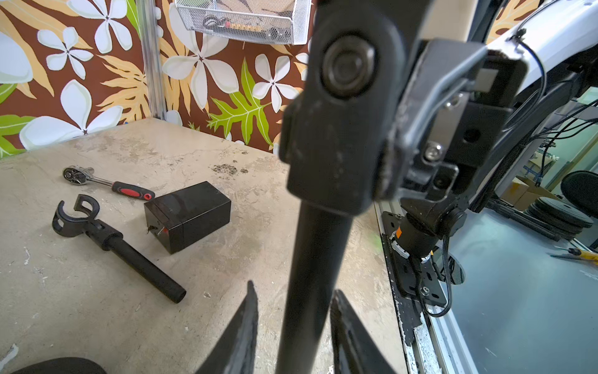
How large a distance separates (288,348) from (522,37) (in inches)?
13.41

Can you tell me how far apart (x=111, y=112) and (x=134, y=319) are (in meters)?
0.593

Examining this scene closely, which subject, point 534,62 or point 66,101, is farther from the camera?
point 66,101

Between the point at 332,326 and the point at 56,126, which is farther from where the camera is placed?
the point at 56,126

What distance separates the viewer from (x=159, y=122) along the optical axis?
0.650 meters

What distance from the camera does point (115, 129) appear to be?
21.48 inches

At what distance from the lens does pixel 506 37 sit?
22.4 centimetres

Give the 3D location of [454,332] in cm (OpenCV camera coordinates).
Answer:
(21.9, 19.4, 29.1)

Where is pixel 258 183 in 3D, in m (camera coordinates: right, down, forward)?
(-0.089, -0.002, 0.488)

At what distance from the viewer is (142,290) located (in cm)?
24.9

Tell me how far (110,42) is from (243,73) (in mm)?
331

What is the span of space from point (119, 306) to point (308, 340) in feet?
0.875

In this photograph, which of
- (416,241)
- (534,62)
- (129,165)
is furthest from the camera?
(129,165)

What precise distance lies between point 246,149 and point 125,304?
1.465 feet

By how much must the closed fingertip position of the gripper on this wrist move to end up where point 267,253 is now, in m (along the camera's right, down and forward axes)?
(-0.047, 0.053, 0.237)

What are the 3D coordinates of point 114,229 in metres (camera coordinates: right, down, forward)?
(-0.233, 0.055, 0.267)

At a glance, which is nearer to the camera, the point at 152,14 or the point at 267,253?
the point at 267,253

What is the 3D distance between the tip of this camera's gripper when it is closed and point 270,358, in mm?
180

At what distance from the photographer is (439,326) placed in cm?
29.5

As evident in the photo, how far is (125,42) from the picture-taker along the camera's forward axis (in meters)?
0.572

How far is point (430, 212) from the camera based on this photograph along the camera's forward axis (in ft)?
1.061

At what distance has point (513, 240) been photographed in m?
0.528

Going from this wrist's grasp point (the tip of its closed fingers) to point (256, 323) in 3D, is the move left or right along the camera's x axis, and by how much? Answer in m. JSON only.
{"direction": "left", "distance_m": 0.018}

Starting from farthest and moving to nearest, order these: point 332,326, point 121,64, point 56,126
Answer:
point 121,64 → point 56,126 → point 332,326

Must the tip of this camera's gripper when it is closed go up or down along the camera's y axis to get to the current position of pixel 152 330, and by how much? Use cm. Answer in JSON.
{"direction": "down", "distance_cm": 9.4}

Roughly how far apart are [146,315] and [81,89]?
0.561m

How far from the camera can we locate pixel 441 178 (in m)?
0.108
